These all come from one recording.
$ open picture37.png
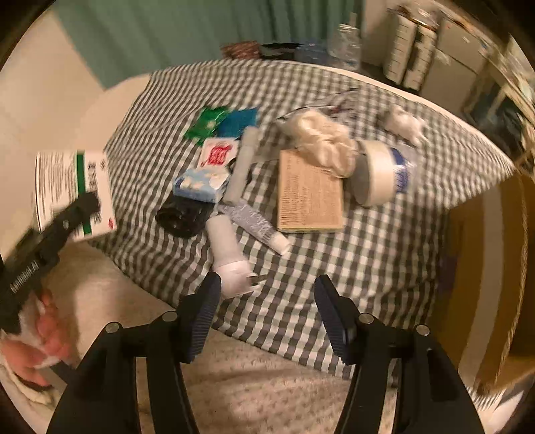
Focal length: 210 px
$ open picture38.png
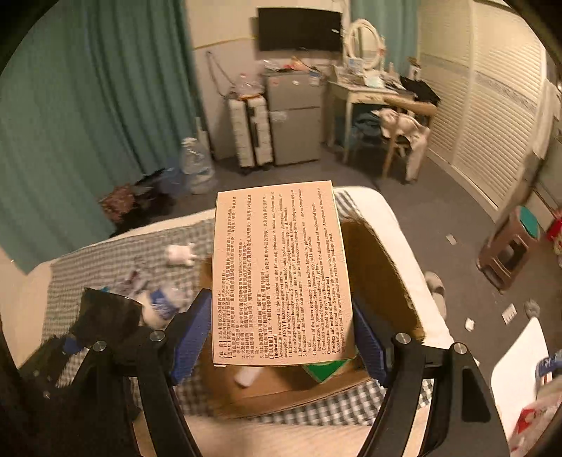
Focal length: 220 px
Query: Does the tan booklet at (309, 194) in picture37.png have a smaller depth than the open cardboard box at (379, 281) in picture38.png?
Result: Yes.
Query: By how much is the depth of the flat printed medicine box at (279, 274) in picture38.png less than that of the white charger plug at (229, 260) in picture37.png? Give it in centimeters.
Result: 12.8
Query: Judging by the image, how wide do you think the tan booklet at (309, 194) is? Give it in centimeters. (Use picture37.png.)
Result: 7.9
